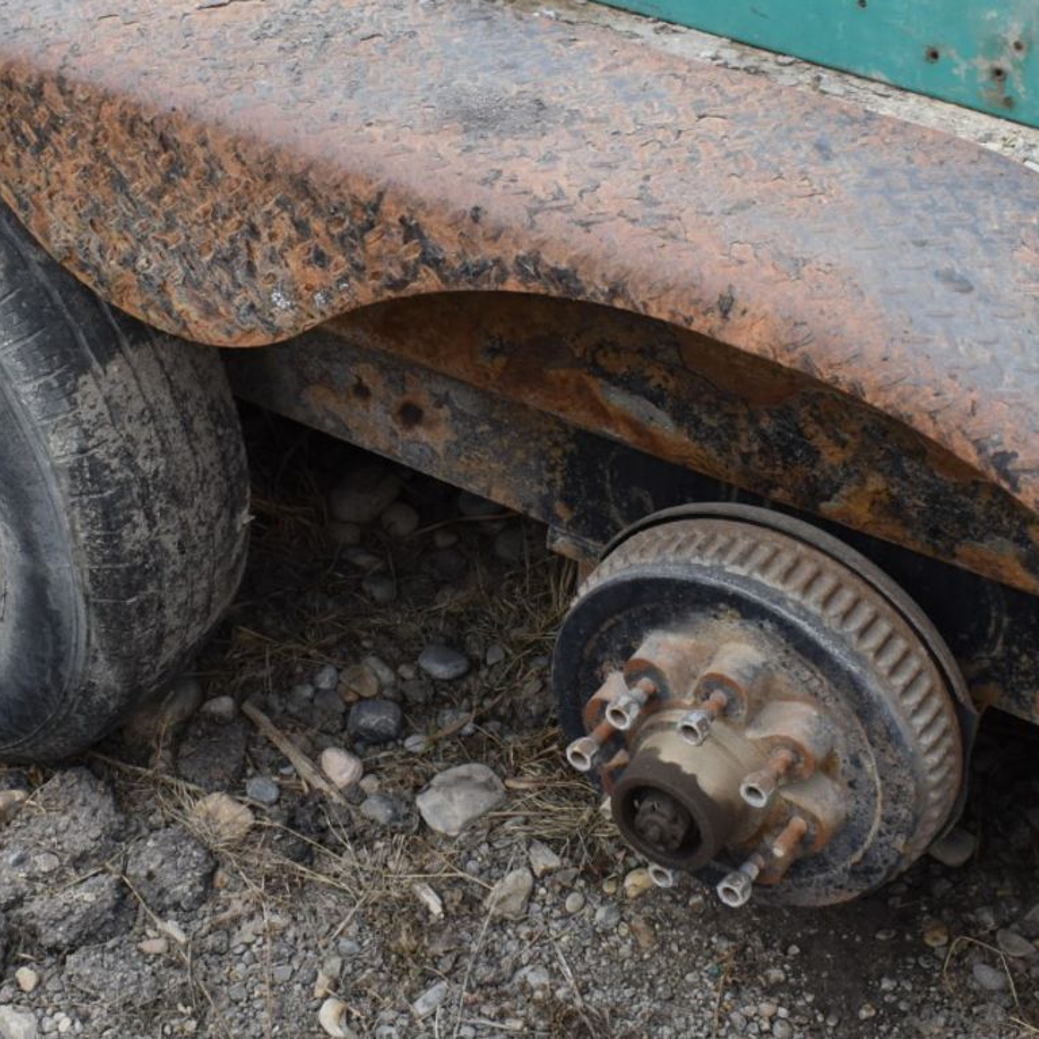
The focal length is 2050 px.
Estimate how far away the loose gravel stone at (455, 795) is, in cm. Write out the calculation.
Edges: (424, 822), (494, 771)
Actual size ≈ 11.0 cm
Size in pixels = sqrt((494 - 424)^2 + (822 - 771)^2) = 87 px
Depth = focal length * actual size / size in pixels = 2050 * 11.0 / 87 = 259.2 cm
